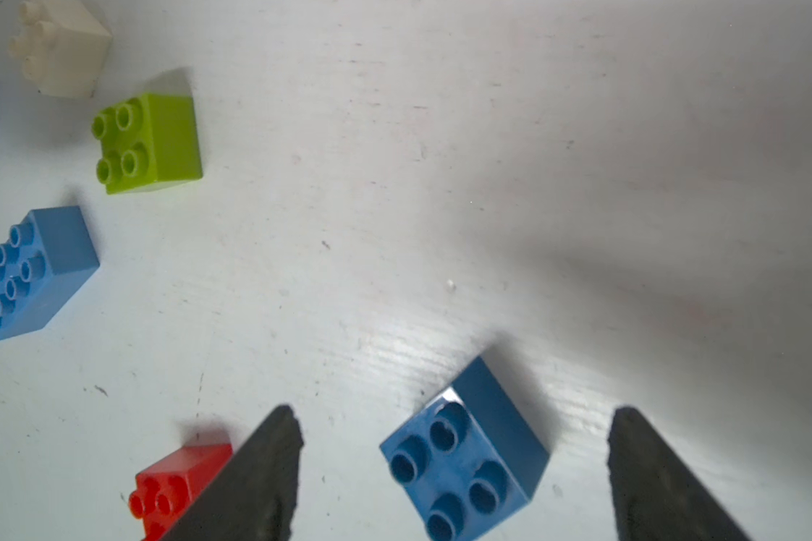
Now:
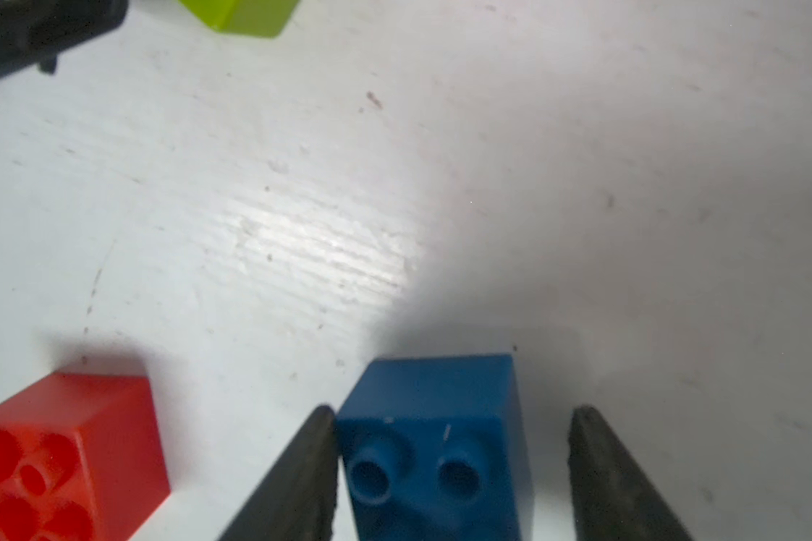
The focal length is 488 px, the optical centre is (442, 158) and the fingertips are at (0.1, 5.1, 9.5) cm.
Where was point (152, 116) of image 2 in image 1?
[222, 273]
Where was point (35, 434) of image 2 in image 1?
[165, 477]
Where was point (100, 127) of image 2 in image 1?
[198, 284]
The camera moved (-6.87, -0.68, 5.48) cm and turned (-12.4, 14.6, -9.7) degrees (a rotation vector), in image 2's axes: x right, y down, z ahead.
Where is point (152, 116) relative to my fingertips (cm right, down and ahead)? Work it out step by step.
In image 1: (222, 273)
Lens distortion: small
Corrected for the turn = (222, 273) rotated by (12.4, -14.6, 9.7) degrees = (46, 120)
Disparity in x = 46 - 152 = -106 px
Pixels from centre = 46 - 442 = -396 px
Depth = (focal length * move right - pixels from centre * move ahead) / disparity = (488 * (-6.87) - (-396) * 5.48) / (-106) = (-3352.56 - (-2170.08)) / (-106) = -1182.48 / (-106) = 11.2 cm
Right of the camera = (x - centre x) * depth / focal length = (152 - 442) * 11.2 / 488 = -6.7 cm
Down from the camera = (y - centre y) * depth / focal length = (116 - 158) * 11.2 / 488 = -1.0 cm
From the fingertips = (right, down, depth) - fingertips = (-6.7, -1.0, 11.2) - (0.1, 5.1, 9.5) = (-6.8, -6.1, 1.7) cm
Is that point where the fingertips would close? no
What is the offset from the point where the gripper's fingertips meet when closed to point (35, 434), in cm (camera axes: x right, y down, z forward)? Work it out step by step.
In image 1: (165, 477)
Lens distortion: small, but non-square pixels can throw off triangulation
Depth by eye: about 10.6 cm
Right of the camera: about -8.9 cm
Down from the camera: about 5.6 cm
From the fingertips = (right, down, depth) - fingertips = (-8.9, 5.6, 10.6) - (0.1, 5.1, 9.5) = (-9.0, 0.5, 1.1) cm
Is that point where the fingertips would close? no
